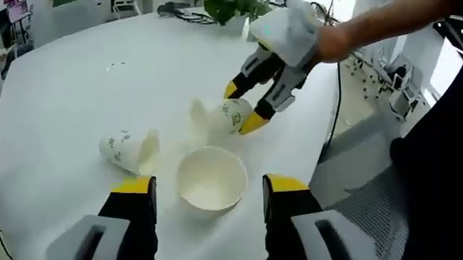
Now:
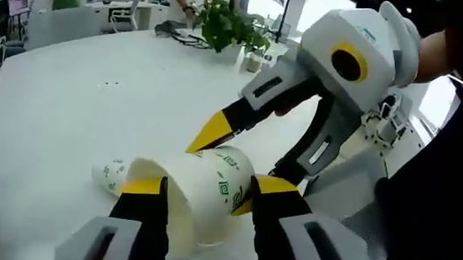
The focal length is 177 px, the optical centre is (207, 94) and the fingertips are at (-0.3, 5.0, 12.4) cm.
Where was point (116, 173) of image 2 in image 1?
[121, 142]
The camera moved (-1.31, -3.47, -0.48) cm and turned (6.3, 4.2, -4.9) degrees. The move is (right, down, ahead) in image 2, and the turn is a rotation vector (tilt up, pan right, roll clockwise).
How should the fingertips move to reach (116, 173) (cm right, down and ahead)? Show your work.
Same point in image 1: (121, 142)
Lens distortion: too large to triangulate
Depth ≈ 22.3 cm
Right of the camera ≈ -13.7 cm
Down from the camera ≈ 11.9 cm
Offset = (right, down, depth) − fingertips = (-13.7, 11.9, 22.3) − (-0.3, 5.0, 12.4) = (-13.4, 6.9, 9.9) cm
Between the fingers? no
